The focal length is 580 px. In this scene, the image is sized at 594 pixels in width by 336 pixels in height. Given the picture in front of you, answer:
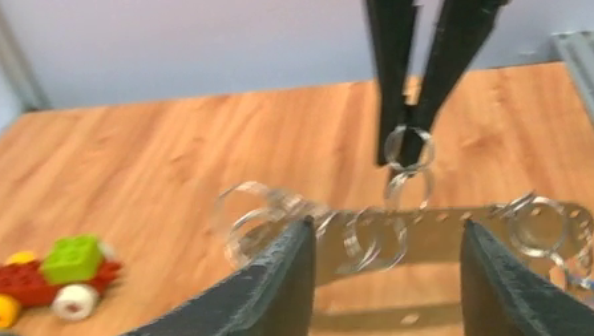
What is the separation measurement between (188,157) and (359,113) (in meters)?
0.194

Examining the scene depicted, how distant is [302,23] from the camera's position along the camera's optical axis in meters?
0.761

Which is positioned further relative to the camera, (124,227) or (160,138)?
(160,138)

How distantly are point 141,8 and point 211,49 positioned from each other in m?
0.100

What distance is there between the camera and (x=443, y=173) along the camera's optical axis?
53.2cm

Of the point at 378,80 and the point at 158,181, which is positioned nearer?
the point at 378,80

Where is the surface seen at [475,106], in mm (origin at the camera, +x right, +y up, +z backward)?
(196, 67, -612)

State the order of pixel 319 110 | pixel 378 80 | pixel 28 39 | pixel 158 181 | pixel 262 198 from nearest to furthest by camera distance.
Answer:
pixel 378 80 → pixel 262 198 → pixel 158 181 → pixel 319 110 → pixel 28 39

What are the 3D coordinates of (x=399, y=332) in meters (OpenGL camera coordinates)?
(0.073, -0.116, -0.400)

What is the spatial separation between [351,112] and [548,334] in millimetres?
592

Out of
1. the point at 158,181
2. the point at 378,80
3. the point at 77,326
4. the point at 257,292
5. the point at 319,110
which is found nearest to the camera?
the point at 257,292

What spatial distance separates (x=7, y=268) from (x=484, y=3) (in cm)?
46.3

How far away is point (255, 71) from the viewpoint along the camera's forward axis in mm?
815

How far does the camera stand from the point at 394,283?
0.438 meters

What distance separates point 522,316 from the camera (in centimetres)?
8.2

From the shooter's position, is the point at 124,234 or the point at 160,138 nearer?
the point at 124,234

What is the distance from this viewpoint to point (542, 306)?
0.086 meters

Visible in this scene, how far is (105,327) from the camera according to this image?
47.4cm

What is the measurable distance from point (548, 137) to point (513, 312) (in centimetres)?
50.5

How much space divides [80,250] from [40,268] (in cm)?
4.1

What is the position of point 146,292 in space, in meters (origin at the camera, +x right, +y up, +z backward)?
(-0.119, -0.102, -0.494)

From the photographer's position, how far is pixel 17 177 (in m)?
0.694

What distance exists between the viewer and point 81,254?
0.479 metres
